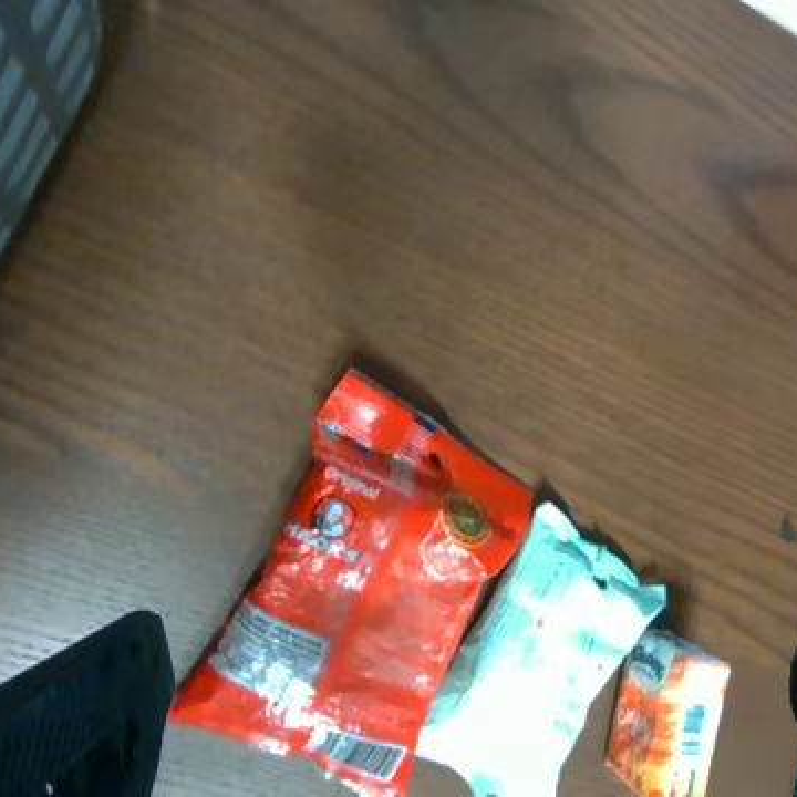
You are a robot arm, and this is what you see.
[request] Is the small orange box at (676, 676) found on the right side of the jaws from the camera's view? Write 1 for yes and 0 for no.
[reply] 1
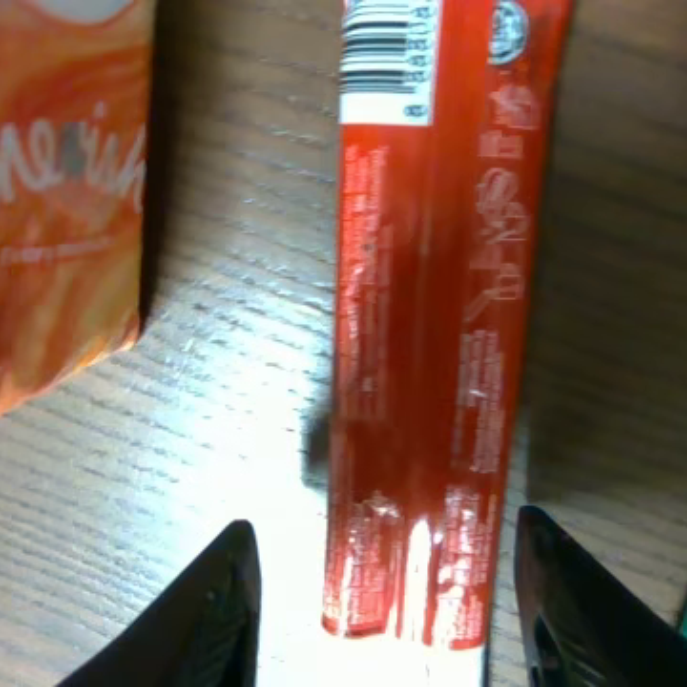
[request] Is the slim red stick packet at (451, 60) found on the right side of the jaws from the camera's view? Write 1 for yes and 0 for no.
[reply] 1
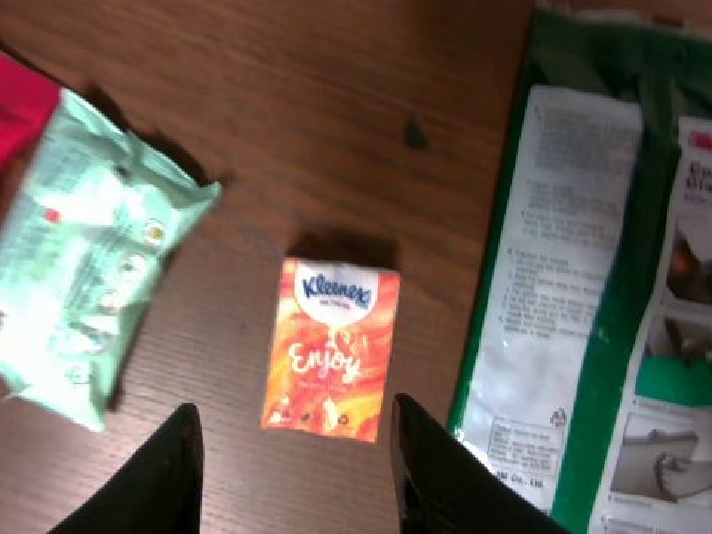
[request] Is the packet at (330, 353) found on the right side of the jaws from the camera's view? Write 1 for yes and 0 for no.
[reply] 1
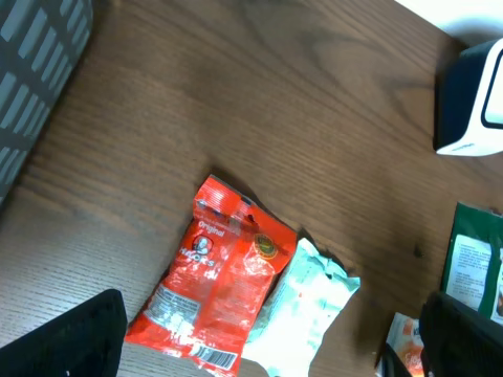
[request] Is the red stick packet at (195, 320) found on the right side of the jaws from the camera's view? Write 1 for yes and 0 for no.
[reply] 0
